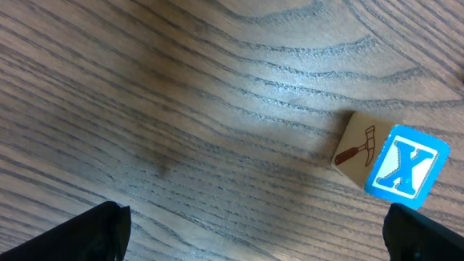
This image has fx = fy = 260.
[INFO] the wooden cube at x=389, y=156 up/down offset (gripper frame): 1.5 centimeters up
[INFO] gripper aim correction toward the hammer: 4.9 centimeters right, 0.6 centimeters up
[INFO] L/R of the wooden cube at x=389, y=156 w.r.t. gripper: right
[INFO] forward gripper travel left to the hammer: 3.4 centimeters
